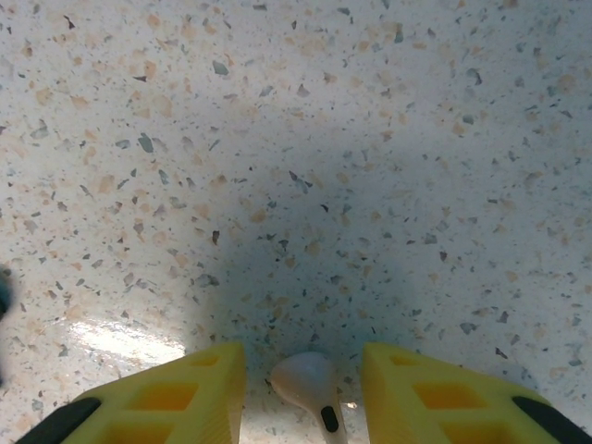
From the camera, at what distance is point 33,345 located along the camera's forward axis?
0.097 meters

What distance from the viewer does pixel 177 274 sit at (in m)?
0.095

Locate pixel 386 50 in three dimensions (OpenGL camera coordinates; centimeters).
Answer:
(2.2, 4.3, -8.9)

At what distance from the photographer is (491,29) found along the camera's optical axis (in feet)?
0.291

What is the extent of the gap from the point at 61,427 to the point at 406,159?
88 millimetres

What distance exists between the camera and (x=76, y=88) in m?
0.090

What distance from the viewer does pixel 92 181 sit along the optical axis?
0.092 m

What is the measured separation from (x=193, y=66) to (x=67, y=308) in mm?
72

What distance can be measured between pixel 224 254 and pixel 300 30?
59 mm

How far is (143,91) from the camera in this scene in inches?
3.55

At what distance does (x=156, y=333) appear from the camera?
0.097 meters

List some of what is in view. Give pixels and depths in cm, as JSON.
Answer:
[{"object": "pale earbud", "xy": [310, 388], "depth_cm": 8.6}]

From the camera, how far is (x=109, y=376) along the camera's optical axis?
0.098 m

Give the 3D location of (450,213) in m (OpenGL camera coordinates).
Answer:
(0.040, 0.003, -0.093)
